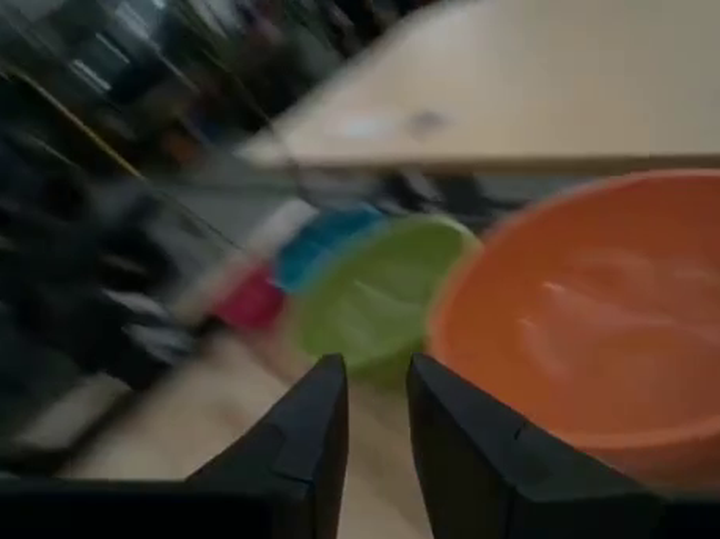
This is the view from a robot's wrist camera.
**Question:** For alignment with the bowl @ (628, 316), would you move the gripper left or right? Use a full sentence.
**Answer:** To center on the bowl @ (628, 316), the arm must translate right.

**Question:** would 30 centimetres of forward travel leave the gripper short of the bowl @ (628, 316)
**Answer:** no

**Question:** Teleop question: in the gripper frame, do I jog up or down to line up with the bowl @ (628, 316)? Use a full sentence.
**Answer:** To aim directly at the bowl @ (628, 316), the end effector must shift, in its own frame, down.

